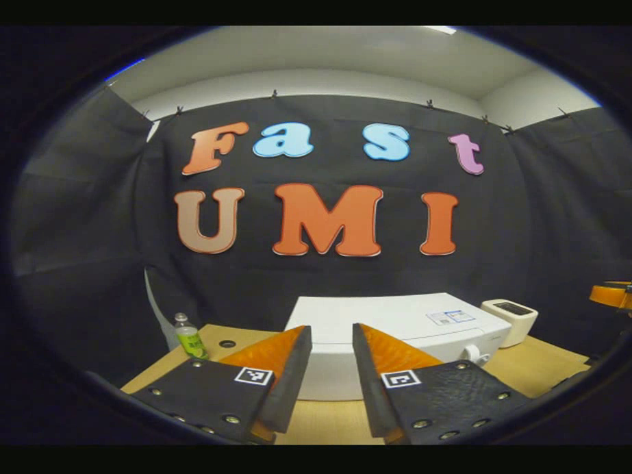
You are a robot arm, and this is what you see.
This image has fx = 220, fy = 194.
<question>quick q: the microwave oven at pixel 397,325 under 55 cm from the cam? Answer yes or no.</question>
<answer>yes</answer>
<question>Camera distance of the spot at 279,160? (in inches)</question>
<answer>approximately 30.2 in</answer>
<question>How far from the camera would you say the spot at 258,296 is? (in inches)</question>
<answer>approximately 30.2 in</answer>
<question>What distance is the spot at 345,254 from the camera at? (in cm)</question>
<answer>approximately 73.3 cm</answer>
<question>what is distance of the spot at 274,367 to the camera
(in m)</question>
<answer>approximately 0.081 m</answer>
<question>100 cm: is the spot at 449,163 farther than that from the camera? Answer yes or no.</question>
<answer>no</answer>
